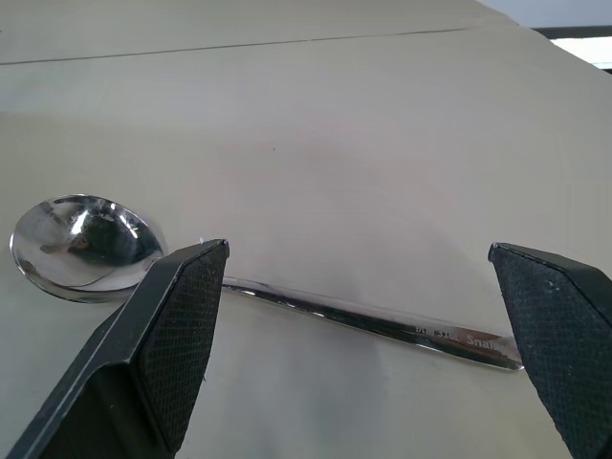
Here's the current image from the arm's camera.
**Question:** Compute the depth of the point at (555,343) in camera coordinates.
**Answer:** 7.5 centimetres

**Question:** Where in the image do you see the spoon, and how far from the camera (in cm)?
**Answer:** (80,243), 13.2 centimetres

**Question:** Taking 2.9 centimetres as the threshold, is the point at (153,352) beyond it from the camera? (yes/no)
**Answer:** yes

